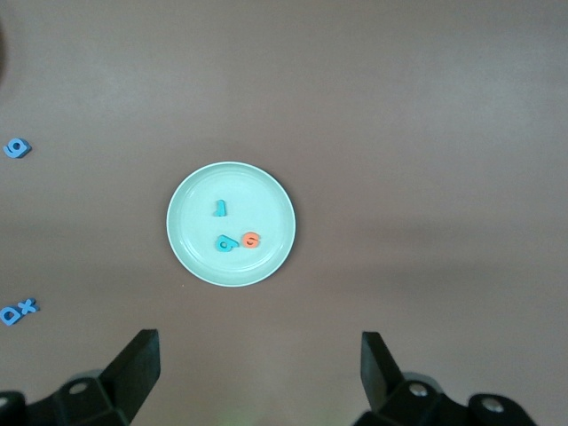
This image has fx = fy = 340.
Prompt: Along the viewing direction, how far away is the surface at (148, 232)?
Response: 55.8cm

Prompt: Along the viewing direction, how far away is the surface at (188, 208)?
Response: 54.1cm

Prompt: Along the viewing direction, how far away is the surface at (340, 237)?
Response: 56.2cm

